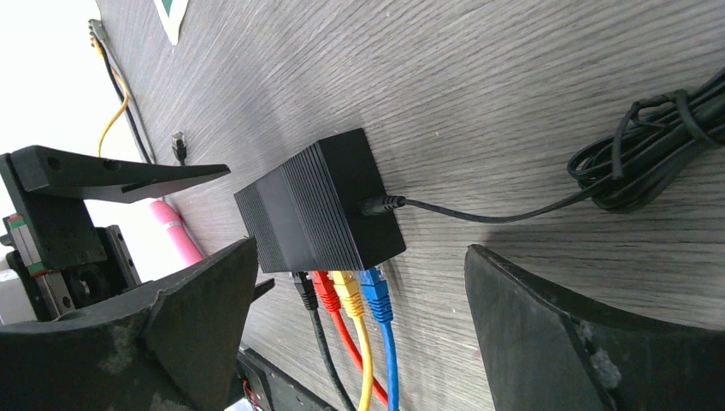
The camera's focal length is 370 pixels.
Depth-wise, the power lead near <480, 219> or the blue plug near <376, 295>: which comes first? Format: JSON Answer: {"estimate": "power lead"}
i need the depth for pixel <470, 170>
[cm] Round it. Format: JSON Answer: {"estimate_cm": 15}
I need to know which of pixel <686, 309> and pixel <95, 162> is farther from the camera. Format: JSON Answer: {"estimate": "pixel <95, 162>"}
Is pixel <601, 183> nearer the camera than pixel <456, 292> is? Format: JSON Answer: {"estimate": true}
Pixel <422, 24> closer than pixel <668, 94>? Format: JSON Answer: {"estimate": false}
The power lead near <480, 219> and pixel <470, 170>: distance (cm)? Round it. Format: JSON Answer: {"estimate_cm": 2}
